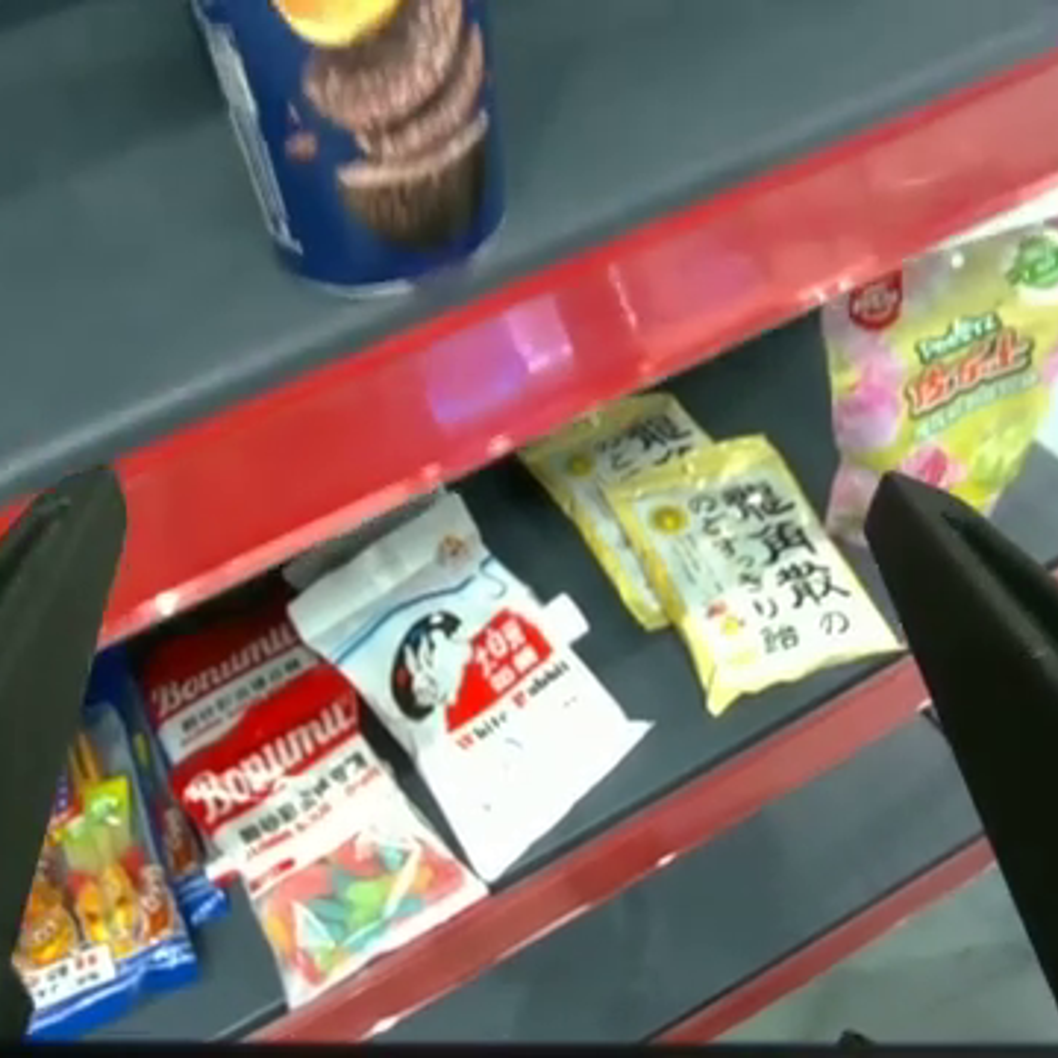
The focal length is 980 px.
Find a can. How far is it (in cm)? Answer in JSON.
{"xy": [357, 74], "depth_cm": 20.9}
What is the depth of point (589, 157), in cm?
27.7
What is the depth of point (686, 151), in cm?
27.0
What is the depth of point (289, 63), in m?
0.206
